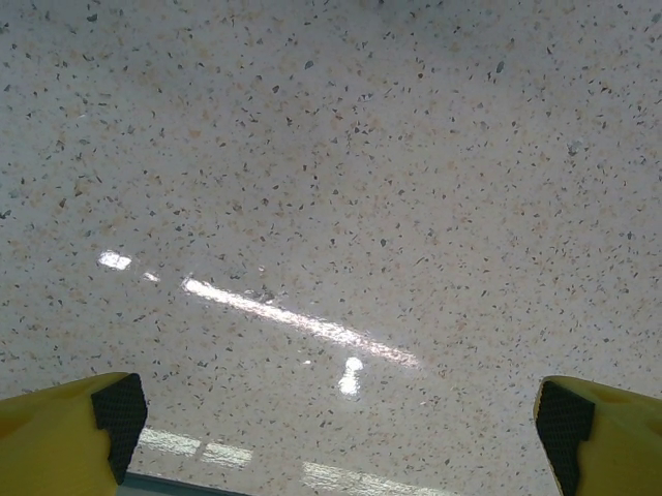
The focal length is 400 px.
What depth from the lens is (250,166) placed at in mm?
196

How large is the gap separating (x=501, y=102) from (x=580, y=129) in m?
0.05

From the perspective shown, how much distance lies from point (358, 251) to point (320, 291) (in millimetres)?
31

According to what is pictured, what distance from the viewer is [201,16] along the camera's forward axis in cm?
17.2

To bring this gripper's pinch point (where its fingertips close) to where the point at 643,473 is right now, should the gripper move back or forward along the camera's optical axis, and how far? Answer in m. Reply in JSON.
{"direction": "back", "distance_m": 0.031}

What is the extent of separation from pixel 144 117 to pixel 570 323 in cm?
27.4

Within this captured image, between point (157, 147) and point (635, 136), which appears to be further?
point (635, 136)

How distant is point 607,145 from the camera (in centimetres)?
22.1

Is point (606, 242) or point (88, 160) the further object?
point (606, 242)

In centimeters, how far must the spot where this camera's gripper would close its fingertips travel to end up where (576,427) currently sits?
4.9

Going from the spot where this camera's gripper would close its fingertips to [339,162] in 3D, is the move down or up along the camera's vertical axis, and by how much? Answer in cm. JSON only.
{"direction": "up", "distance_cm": 7.7}

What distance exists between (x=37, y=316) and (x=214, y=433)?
0.12 meters

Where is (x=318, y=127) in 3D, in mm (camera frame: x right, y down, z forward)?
(-6, -58, 195)

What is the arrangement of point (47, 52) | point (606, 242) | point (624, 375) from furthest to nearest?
point (624, 375) → point (606, 242) → point (47, 52)

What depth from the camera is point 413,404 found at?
261 millimetres

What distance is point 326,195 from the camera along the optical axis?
20.6 cm

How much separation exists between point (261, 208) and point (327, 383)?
0.12m

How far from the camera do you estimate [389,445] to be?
0.27 metres

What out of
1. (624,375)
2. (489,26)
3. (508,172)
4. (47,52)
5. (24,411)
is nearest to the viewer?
(24,411)

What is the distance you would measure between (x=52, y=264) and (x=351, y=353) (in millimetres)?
165

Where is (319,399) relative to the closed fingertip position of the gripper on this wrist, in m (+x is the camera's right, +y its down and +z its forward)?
(-0.009, 0.060, 0.155)

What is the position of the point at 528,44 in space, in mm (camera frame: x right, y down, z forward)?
(97, -100, 197)

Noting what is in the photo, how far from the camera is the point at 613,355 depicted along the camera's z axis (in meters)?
0.27

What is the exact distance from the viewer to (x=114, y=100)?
0.581ft

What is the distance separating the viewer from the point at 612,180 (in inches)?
9.01

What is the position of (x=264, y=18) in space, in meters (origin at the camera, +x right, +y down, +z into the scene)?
(-0.029, -0.101, 0.176)
